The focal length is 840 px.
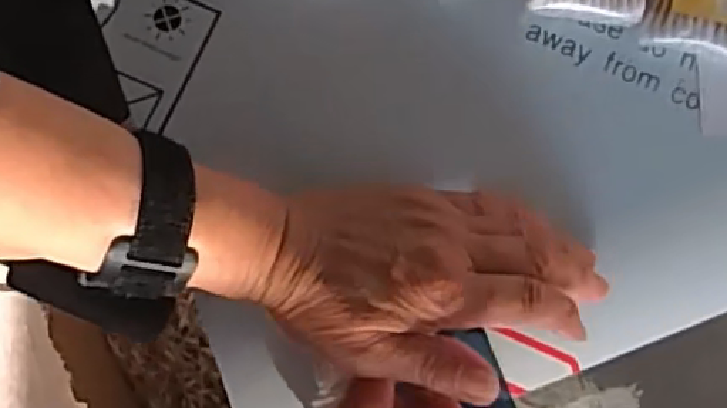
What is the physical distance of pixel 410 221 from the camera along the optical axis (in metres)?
0.366

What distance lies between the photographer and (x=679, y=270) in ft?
1.362

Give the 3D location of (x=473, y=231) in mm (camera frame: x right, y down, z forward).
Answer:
(49, 12, 374)

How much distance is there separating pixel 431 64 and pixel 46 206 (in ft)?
0.685

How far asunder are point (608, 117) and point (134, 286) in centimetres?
24.6

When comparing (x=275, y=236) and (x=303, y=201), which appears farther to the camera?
(x=303, y=201)

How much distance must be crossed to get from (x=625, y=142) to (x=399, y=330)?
0.167 m

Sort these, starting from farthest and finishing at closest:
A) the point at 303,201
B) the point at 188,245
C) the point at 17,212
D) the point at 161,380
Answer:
1. the point at 161,380
2. the point at 303,201
3. the point at 188,245
4. the point at 17,212

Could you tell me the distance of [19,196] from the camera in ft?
0.962

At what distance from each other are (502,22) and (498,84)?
0.032 metres

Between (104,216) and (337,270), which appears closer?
(104,216)

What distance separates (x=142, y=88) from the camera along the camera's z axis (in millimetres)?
421

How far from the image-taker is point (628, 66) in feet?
1.387

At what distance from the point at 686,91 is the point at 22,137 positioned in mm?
312

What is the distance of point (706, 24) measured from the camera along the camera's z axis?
0.406 metres

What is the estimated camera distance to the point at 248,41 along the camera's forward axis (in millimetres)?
426

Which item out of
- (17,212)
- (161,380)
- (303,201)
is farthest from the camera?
(161,380)

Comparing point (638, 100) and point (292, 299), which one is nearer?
point (292, 299)

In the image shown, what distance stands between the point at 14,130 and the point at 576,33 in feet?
0.892

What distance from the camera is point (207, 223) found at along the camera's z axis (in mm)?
336

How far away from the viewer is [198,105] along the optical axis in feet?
1.384

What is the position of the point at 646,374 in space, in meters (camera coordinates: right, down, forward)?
(0.136, 0.082, 0.410)

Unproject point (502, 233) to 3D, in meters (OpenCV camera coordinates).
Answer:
(0.062, 0.013, 0.376)
